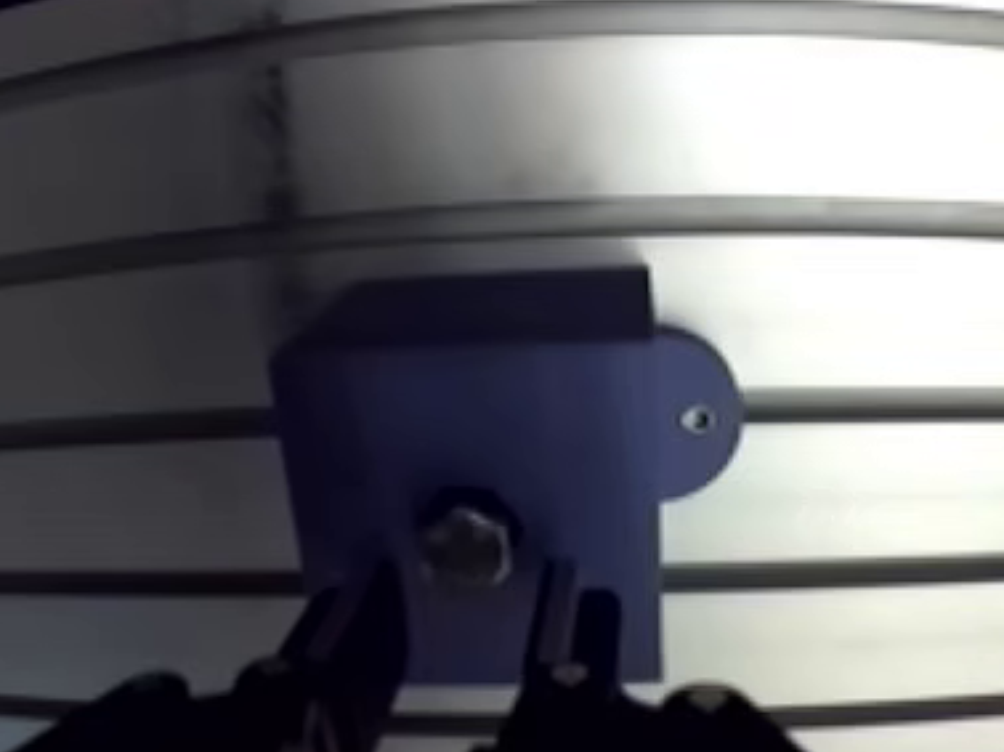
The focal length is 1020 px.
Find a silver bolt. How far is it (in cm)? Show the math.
Position in the image: (468, 543)
Endpoints: (420, 546), (513, 546)
Size in the image = 513 - 420 = 93 px
Physical size ≈ 1.8 cm
Distance = focal length · physical size / size in the image = 1020 · 1.8 / 93 = 19.7 cm
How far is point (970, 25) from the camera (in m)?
0.229
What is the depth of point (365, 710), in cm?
15.2
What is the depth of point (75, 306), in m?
0.245
